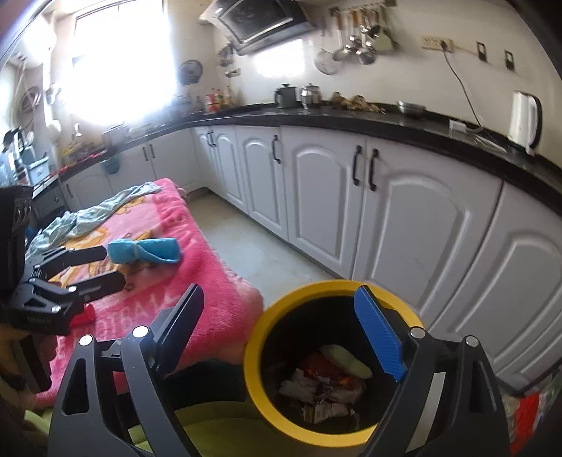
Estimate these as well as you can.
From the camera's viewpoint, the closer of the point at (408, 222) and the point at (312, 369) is the point at (312, 369).
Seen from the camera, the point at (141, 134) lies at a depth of 1567 mm.
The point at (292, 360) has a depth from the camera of 402 mm.
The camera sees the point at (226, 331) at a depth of 251 mm.
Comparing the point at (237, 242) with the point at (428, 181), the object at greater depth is the point at (237, 242).
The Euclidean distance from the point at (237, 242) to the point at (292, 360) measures 990 mm.
